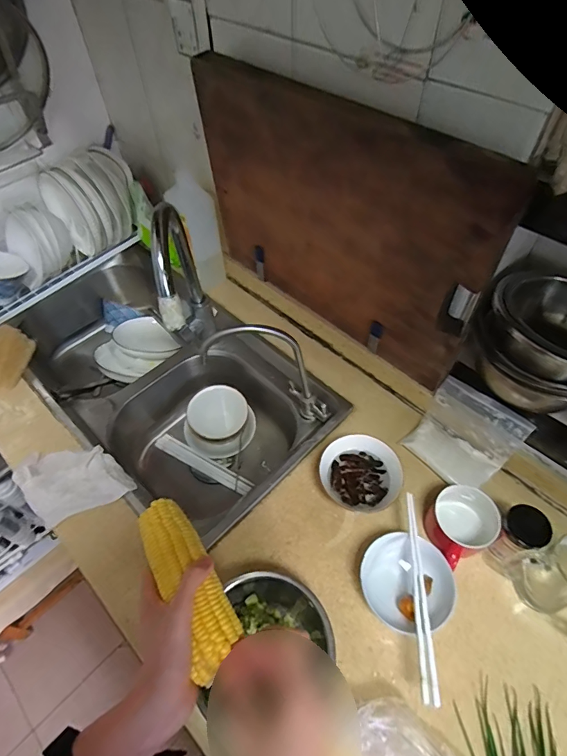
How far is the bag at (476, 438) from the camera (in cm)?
67.2
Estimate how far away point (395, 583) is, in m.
0.543
